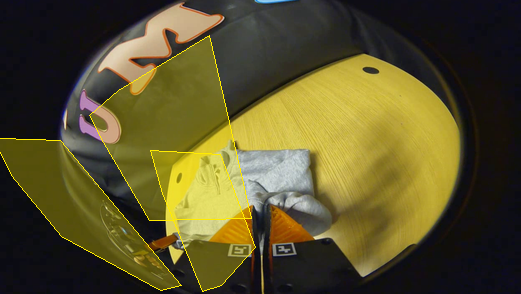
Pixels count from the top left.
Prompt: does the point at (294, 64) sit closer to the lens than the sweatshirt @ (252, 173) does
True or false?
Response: false

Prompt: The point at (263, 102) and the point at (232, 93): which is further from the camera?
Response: The point at (263, 102) is the more distant one.

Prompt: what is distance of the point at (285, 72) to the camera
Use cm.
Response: Around 34.0 centimeters.

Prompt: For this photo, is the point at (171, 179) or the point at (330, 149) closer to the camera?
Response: The closer one is the point at (330, 149).

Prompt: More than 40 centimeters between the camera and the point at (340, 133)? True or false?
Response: false

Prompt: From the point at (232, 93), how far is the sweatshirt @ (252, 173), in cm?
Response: About 27.4 centimeters.

